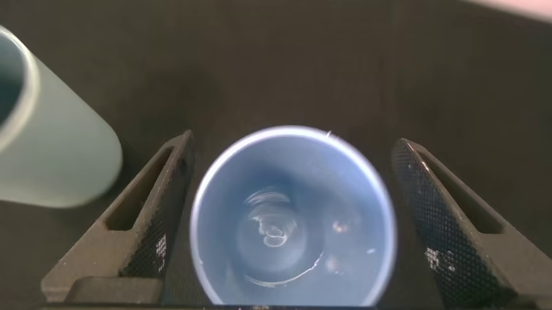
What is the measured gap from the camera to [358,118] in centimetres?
24.2

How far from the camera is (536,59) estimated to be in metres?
0.286

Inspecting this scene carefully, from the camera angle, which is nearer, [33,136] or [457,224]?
[457,224]

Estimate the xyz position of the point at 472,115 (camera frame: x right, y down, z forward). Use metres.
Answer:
(0.183, -0.039, 0.256)

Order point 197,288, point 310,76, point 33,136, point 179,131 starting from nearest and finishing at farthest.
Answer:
point 33,136 < point 197,288 < point 179,131 < point 310,76

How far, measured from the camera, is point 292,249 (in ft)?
0.609

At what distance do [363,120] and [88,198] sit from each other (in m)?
0.218

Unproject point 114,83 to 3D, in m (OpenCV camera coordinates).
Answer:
(-0.130, -0.061, 0.227)

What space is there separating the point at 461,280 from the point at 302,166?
0.265ft

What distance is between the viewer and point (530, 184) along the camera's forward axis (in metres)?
0.240

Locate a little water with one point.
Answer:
[275, 245]

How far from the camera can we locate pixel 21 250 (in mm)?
184

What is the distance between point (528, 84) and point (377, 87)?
0.160m

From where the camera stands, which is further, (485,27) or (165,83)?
(485,27)

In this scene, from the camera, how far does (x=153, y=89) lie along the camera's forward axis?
230mm

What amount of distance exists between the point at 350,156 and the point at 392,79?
6.97 inches

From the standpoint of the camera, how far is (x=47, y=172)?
5.35 inches

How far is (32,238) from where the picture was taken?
0.187 metres
